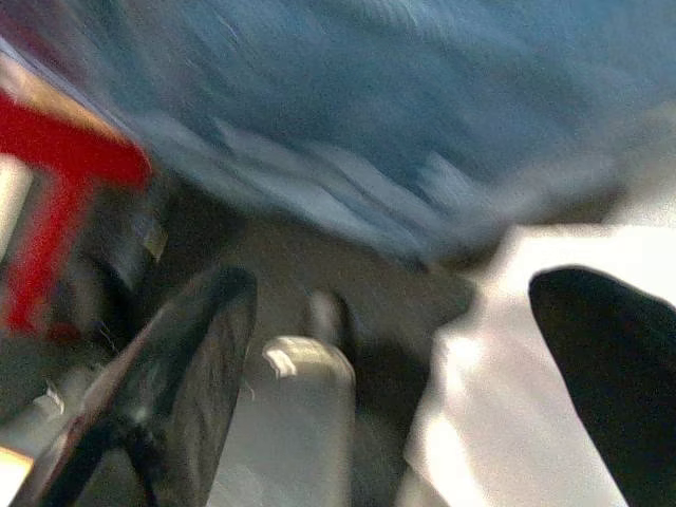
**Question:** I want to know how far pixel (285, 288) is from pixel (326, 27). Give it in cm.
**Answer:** 49.2

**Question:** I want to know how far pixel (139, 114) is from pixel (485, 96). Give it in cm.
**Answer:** 23.3

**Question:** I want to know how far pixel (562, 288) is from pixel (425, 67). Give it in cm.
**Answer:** 10.8

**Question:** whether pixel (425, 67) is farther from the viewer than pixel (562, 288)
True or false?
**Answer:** True

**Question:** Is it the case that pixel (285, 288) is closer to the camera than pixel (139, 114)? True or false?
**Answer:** False

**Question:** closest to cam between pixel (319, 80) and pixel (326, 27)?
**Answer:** pixel (326, 27)

